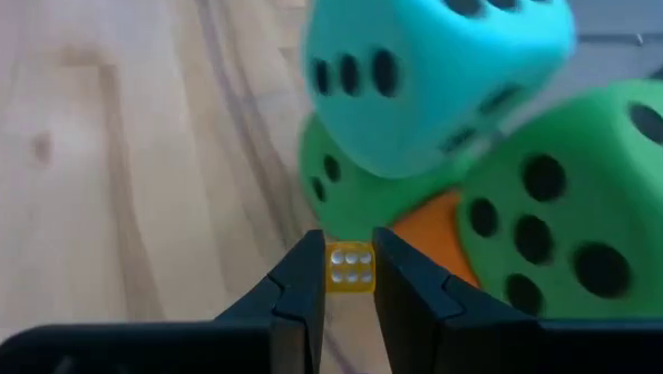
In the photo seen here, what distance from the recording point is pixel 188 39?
0.975ft

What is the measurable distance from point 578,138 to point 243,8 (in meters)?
0.31

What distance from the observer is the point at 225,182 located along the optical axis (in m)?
0.25

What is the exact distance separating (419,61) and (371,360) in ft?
0.57

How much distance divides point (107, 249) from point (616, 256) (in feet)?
0.77

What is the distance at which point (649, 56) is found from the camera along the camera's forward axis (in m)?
2.53

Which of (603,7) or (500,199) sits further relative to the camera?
(603,7)

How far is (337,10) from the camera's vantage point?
0.457 ft

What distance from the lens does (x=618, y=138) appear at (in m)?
0.11

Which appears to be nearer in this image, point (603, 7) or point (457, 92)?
point (457, 92)

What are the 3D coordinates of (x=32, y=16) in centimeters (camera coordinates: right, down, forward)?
(-22.6, -12.9, 26.6)

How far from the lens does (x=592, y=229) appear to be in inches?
4.47

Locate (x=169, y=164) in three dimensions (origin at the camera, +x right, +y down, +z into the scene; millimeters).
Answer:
(-109, -15, 241)

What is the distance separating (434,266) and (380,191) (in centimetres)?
10.6

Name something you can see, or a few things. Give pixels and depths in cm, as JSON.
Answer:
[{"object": "tiny yellow die", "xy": [350, 269], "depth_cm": 10.2}, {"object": "teal die", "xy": [434, 67], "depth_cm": 11.6}]

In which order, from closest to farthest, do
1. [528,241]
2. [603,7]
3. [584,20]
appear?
[528,241]
[584,20]
[603,7]

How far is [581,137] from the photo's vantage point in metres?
0.12

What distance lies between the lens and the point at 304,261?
0.08 meters
